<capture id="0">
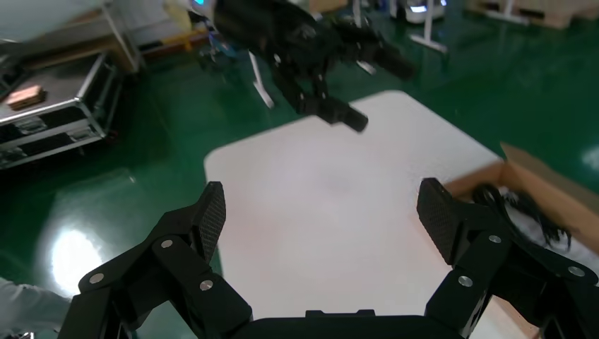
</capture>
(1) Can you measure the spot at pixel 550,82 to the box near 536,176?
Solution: 2.19 m
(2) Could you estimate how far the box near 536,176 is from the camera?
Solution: 0.51 m
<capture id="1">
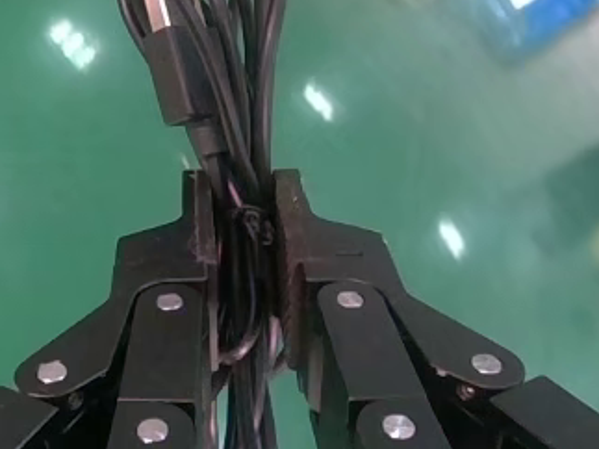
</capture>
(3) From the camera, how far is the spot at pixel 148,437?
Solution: 0.09 m
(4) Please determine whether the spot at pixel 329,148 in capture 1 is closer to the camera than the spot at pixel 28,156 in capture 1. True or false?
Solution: false
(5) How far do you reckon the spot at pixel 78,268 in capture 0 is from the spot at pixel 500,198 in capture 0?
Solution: 1.85 m
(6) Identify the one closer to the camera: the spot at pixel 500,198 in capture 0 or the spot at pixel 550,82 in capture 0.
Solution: the spot at pixel 500,198 in capture 0
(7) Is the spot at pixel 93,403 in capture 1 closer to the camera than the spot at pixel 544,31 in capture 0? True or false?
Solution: true
